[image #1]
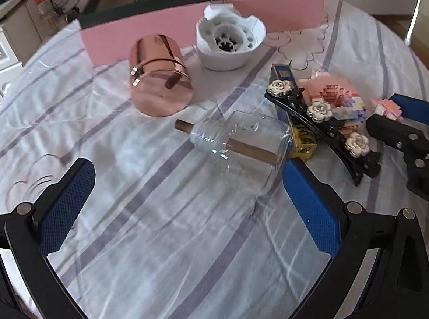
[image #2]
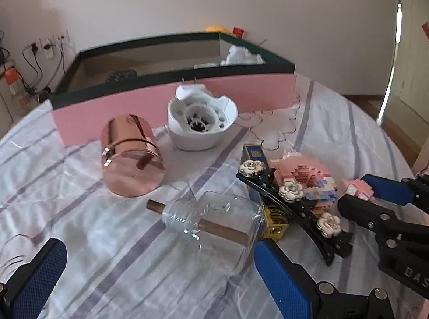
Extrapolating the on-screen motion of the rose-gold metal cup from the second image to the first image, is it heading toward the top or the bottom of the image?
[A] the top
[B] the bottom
A
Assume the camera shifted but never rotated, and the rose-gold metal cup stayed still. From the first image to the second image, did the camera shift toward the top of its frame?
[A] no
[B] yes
B
